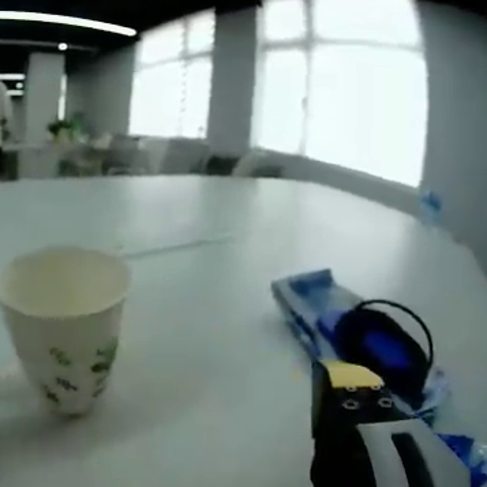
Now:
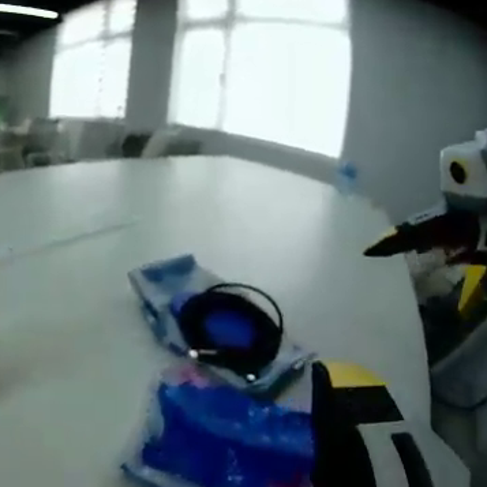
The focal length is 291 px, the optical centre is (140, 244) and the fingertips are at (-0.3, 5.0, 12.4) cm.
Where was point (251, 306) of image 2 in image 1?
[399, 328]
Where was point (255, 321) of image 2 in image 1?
[406, 344]
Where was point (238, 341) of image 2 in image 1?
[396, 364]
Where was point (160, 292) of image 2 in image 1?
[308, 308]
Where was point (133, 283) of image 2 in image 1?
[276, 295]
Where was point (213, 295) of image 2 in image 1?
[364, 312]
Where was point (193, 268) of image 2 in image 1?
[331, 284]
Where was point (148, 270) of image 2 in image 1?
[296, 282]
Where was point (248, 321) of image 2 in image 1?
[400, 343]
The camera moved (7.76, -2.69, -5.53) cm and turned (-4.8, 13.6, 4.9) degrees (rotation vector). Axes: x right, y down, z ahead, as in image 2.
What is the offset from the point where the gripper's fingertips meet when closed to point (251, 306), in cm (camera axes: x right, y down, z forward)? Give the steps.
In image 1: (399, 328)
Lens distortion: too large to triangulate
Estimated depth: about 30.3 cm
Right of the camera: about 12.4 cm
Down from the camera: about 7.0 cm
Offset = (right, down, depth) - fingertips = (12.4, 7.0, 30.3) - (-0.3, 5.0, 12.4) = (12.7, 2.0, 17.9) cm
Between the fingers? no
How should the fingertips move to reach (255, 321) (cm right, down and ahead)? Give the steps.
In image 1: (406, 344)
Lens distortion: too large to triangulate
Estimated depth: about 28.2 cm
Right of the camera: about 12.2 cm
Down from the camera: about 8.2 cm
Offset = (right, down, depth) - fingertips = (12.2, 8.2, 28.2) - (-0.3, 5.0, 12.4) = (12.5, 3.2, 15.8) cm
Between the fingers? no
